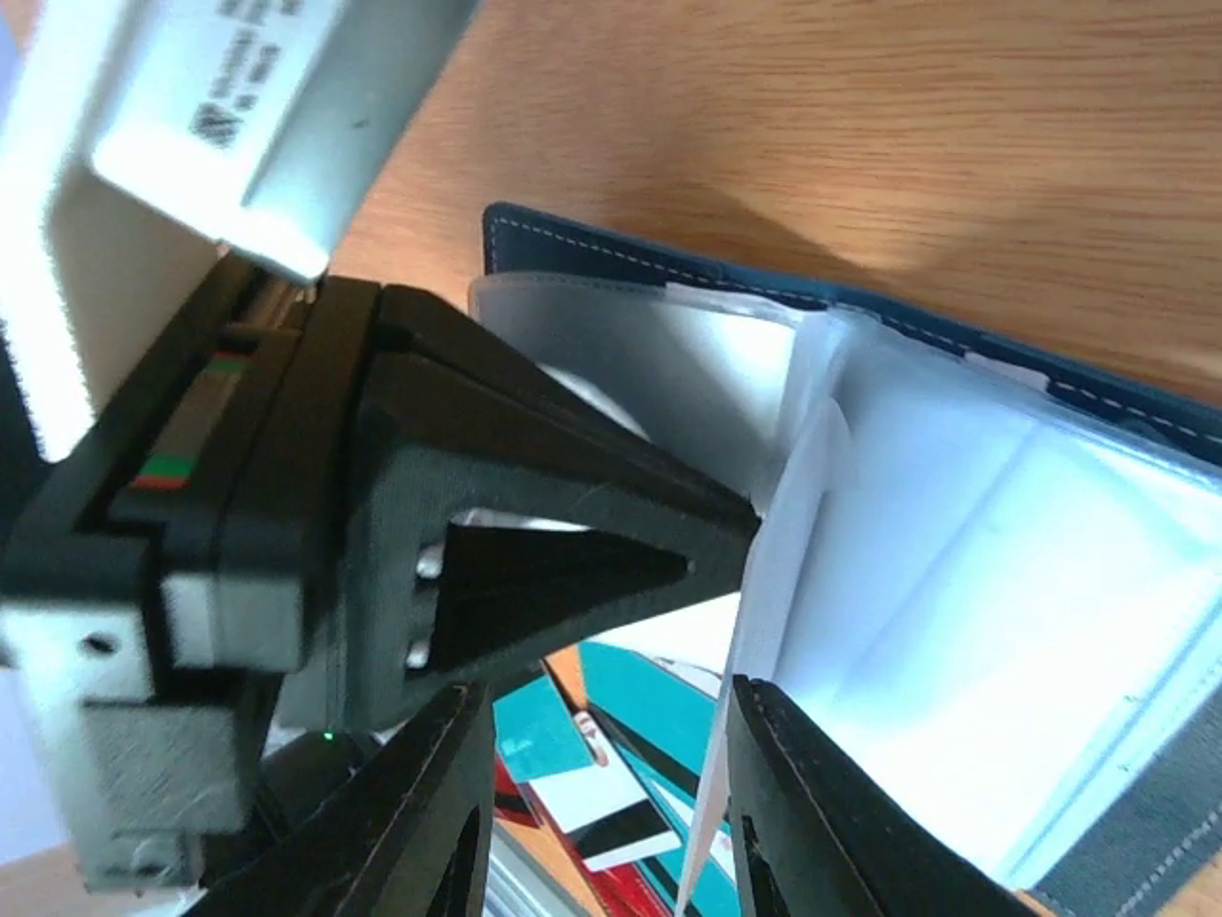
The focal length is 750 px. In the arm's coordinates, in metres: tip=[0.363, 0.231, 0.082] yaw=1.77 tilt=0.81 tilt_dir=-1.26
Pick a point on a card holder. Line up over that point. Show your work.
Card holder: pixel (1138, 851)
Where the gripper would land: (855, 530)
Gap right in the image ~ 0.054 m
Gap up in the image ~ -0.041 m
Image right, in the arm's axes = (cos(yaw), sin(yaw)) = (cos(1.77), sin(1.77)) = (-0.198, 0.980)
Image up, in the arm's axes = (-sin(yaw), cos(yaw)) = (-0.980, -0.198)
Move = gap right * image right + gap up * image up = 0.054 * (-0.198, 0.980) + (-0.041) * (-0.980, -0.198) = (0.029, 0.061) m
New position = tip + move = (0.363, 0.231) + (0.029, 0.061) = (0.392, 0.292) m
Length of the move = sqrt(0.029**2 + 0.061**2) = 0.068 m
Lined up to begin with (within 0.02 m)? 0.068 >= 0.02, so no
